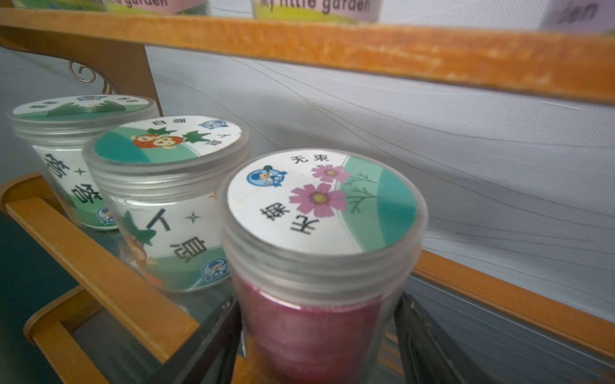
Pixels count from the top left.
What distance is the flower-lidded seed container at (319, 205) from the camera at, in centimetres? I'd say 8 centimetres.
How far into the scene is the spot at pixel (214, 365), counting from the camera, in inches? 3 inches, roughly.
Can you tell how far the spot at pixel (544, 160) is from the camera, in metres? About 0.29 metres.
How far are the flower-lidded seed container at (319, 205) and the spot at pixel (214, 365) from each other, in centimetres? Around 7 centimetres.
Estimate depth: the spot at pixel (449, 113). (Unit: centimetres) Close to 32 centimetres.
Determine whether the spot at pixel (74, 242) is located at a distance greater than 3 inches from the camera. yes
